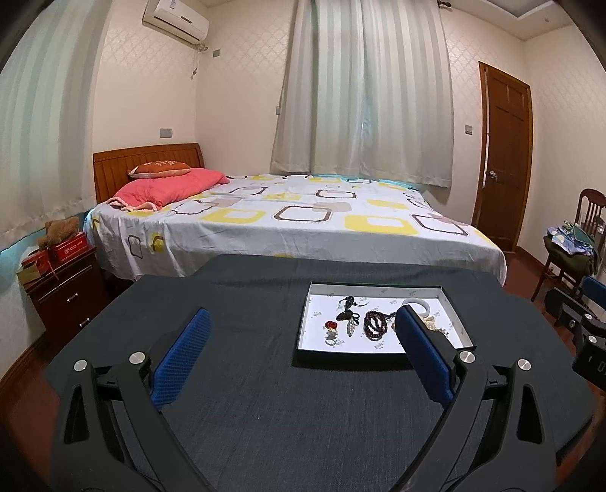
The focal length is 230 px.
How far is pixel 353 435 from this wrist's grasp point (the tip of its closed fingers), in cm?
24.1

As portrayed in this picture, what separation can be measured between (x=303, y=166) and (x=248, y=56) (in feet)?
4.272

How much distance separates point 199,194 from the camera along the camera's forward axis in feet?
4.550

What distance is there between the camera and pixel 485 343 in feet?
1.113

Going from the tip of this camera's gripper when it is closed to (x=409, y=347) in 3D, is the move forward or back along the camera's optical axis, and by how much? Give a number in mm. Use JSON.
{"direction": "back", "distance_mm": 39}

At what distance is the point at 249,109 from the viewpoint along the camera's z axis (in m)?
1.915

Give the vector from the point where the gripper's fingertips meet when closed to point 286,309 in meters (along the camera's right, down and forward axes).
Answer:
(-0.035, 0.102, 0.351)

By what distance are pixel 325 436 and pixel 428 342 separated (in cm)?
25.4

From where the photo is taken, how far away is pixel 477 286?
1.810 ft

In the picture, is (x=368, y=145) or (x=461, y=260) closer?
(x=461, y=260)

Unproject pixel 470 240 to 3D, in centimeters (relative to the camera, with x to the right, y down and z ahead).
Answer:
(59.4, -1.3, 67.5)

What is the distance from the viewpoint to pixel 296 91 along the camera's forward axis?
68.00 inches

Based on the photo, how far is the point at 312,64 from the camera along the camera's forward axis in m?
1.624

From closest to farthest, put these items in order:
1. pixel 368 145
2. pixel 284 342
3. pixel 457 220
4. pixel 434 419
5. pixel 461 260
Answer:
pixel 434 419 < pixel 284 342 < pixel 461 260 < pixel 368 145 < pixel 457 220

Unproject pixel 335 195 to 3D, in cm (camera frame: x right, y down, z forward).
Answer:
(17.6, -26.9, 126.5)

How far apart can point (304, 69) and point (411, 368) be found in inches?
86.71

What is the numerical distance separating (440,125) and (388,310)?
6.434ft

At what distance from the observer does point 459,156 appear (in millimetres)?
1724

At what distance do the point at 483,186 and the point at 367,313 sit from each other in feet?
7.272

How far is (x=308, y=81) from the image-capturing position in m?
1.690

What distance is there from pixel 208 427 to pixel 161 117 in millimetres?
2171

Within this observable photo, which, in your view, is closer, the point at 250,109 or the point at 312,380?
the point at 312,380

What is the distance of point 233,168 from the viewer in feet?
7.061

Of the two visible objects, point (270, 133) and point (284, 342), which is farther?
point (270, 133)

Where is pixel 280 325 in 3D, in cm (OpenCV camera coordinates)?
(-4.4, 15.7, 43.1)

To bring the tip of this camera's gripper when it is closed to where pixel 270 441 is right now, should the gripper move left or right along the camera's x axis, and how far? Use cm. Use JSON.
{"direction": "left", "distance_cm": 4.1}

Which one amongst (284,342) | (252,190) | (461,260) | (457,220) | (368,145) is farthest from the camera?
(457,220)
